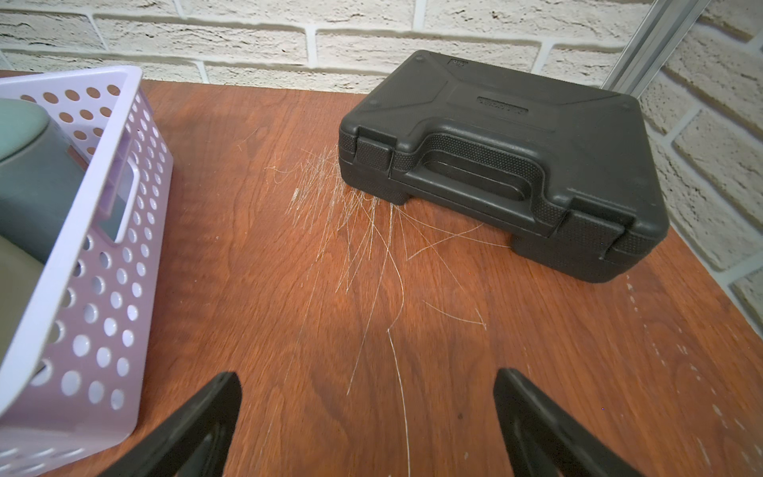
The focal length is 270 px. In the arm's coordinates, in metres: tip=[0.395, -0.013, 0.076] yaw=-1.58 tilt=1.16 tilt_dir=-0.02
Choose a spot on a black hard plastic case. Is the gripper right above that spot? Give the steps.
Black hard plastic case: pixel (523, 150)
Going straight down, the gripper lands at: (368, 417)
Error right in the image ≈ 0.106 m
Error up in the image ≈ 0.142 m
Image right, in the arm's axes = (cos(yaw), sin(yaw)) = (cos(-1.58), sin(-1.58)) = (-0.009, -1.000)
Image up, in the arm's axes = (-sin(yaw), cos(yaw)) = (1.000, -0.009)
Move = error right × image right + error up × image up = 0.106 × (-0.009, -1.000) + 0.142 × (1.000, -0.009) = (0.141, -0.107) m
Goal = tip + move = (0.395, -0.013) + (0.141, -0.107) = (0.536, -0.120) m
Length of the move = √(0.141² + (-0.107)²) = 0.177 m
Lined up (within 0.02 m)? 0.177 ≥ 0.02, so no
